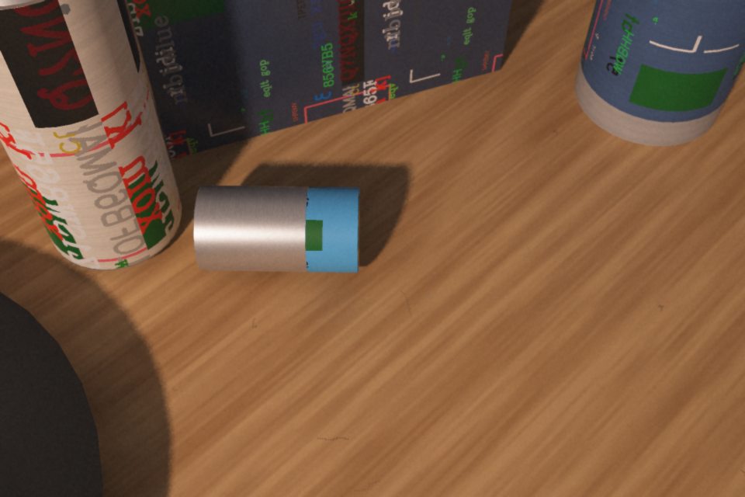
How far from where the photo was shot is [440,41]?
1.216 ft

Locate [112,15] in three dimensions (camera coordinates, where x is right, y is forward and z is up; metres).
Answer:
(-0.078, 0.252, 0.070)

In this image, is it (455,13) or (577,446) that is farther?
(455,13)

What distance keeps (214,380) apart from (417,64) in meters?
0.169

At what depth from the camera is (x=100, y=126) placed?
26.9 centimetres

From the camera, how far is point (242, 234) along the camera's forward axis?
1.009 feet

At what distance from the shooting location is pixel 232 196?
0.312m

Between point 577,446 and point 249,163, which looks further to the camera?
point 249,163

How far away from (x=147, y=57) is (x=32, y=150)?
67 mm

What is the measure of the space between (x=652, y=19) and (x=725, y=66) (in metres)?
0.040

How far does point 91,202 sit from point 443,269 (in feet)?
0.445

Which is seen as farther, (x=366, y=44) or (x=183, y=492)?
(x=366, y=44)

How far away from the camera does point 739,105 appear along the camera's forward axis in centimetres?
38.9

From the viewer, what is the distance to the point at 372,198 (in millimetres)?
354

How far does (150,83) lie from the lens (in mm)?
329

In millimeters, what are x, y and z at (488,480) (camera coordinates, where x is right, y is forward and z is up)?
(39, 283, -79)

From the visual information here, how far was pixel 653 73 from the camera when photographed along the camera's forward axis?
34.2cm
